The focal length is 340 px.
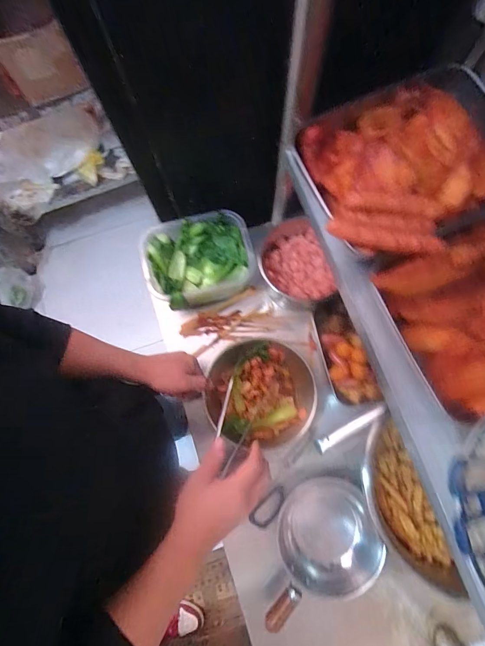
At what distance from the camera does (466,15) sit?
418mm

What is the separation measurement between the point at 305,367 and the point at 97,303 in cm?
134.8

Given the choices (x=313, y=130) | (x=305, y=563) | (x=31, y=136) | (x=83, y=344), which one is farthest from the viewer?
(x=31, y=136)

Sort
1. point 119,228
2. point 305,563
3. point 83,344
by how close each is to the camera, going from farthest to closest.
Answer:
point 119,228
point 305,563
point 83,344

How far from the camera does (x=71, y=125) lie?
1.239m

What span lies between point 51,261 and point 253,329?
1.394m

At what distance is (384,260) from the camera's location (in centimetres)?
37.2

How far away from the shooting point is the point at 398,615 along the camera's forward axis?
53.7 centimetres

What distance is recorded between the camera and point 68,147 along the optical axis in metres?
1.282

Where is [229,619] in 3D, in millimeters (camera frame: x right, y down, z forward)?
(-47, 1051, 1194)

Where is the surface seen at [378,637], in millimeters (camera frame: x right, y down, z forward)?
(214, 492, 528)

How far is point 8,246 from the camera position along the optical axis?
1.359 m

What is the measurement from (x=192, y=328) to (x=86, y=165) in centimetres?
106.7

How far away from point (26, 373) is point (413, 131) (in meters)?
0.550

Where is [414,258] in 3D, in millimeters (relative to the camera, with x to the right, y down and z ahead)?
(179, -67, 350)

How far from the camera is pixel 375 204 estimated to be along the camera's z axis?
37.7cm

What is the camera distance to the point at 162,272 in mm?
610

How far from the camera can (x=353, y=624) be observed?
55.0 centimetres

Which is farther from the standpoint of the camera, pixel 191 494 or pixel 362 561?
pixel 362 561

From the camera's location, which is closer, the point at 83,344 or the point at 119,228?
the point at 83,344

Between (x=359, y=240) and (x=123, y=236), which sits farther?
(x=123, y=236)

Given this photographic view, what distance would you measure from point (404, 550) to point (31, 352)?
23.90 inches

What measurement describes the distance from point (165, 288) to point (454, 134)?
1.552 ft
